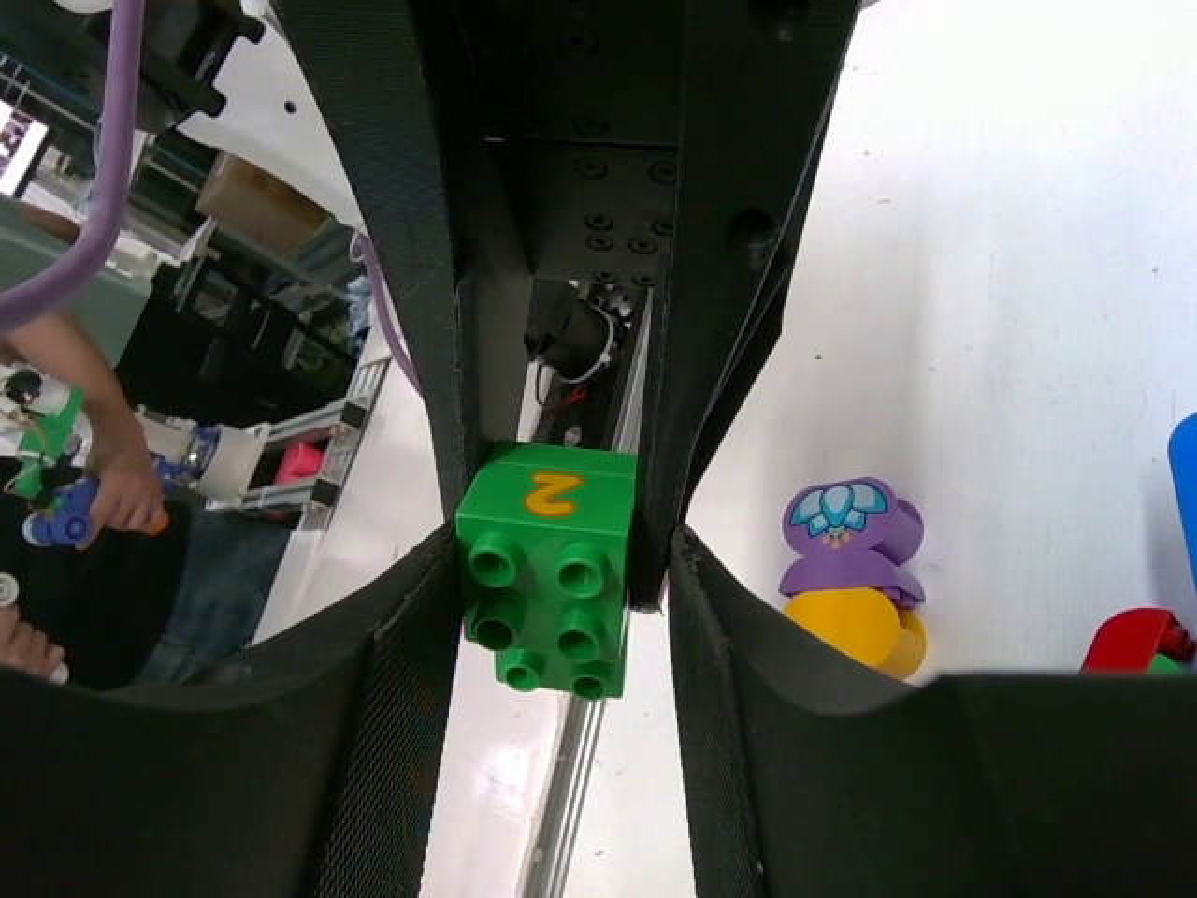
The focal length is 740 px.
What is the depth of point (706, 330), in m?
0.125
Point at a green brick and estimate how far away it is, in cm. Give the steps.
Location: (547, 607)
Endpoints: (535, 686), (548, 445)
Span in pixels = sqrt((548 - 535)^2 + (686 - 445)^2) = 241 px
Real span ≈ 4.9 cm
Depth = focal length * real span / span in pixels = 740 * 4.9 / 241 = 15.0 cm
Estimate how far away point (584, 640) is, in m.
0.141
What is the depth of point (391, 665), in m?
0.093
